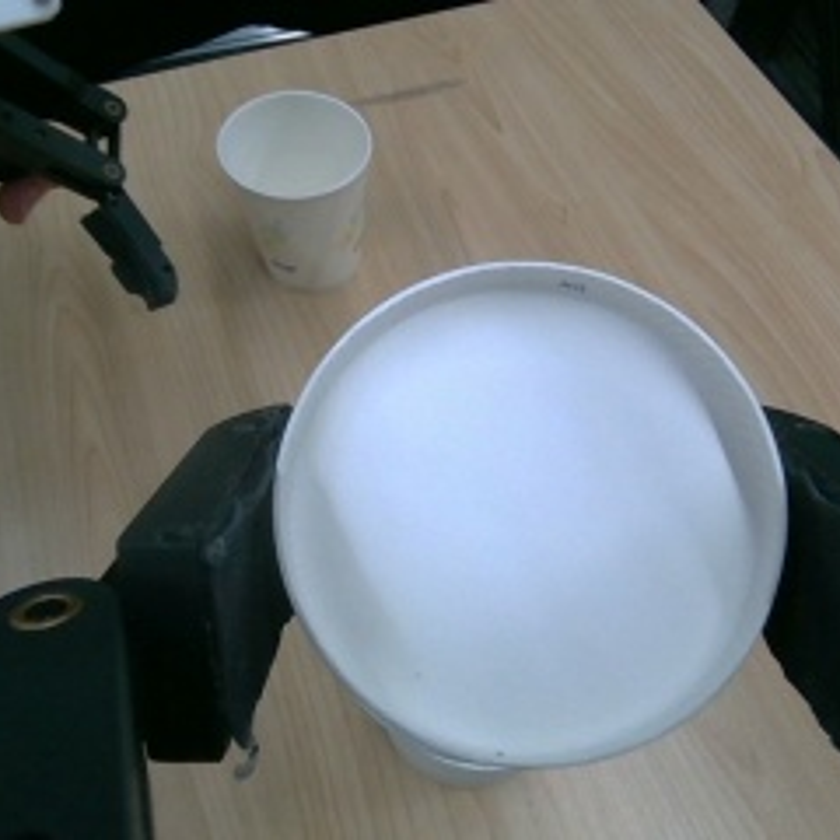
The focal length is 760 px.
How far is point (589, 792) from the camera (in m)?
0.30
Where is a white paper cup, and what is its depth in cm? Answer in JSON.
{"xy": [295, 145], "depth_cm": 39.4}
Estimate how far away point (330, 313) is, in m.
0.41
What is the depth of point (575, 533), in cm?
8.2
